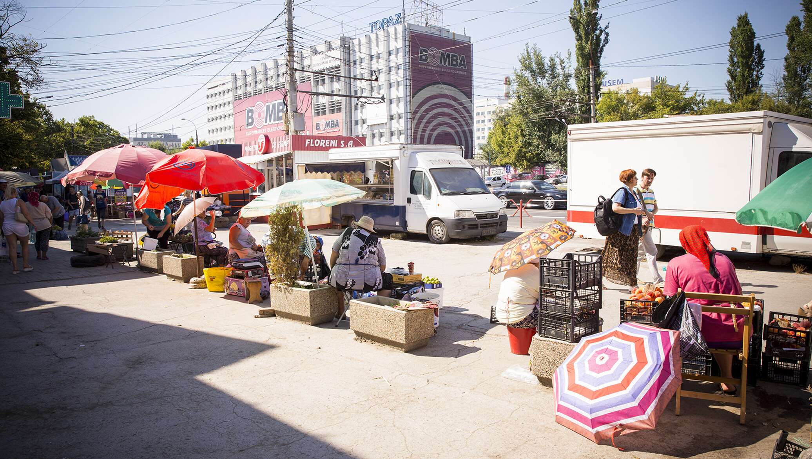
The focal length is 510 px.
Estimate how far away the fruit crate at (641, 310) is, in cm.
447.3
